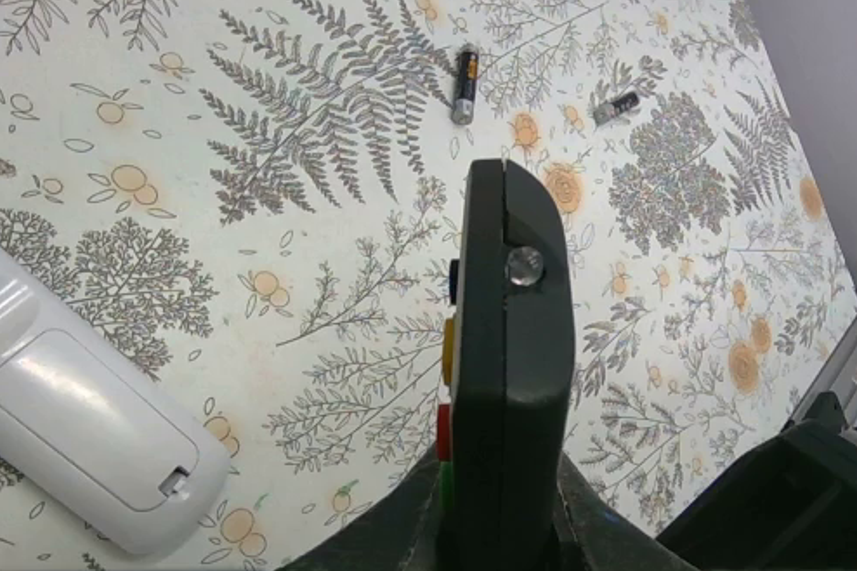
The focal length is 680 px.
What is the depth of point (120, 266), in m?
0.24
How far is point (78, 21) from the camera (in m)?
0.24
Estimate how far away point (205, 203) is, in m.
0.26
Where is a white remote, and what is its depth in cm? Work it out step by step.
Location: (58, 401)
Endpoints: (8, 461), (108, 346)
Size in pixels = √((108 - 8)² + (461 - 346)²) = 152 px
Real size ≈ 4.4 cm
Distance = focal length · real size / size in pixels = 680 · 4.4 / 152 = 19.7 cm
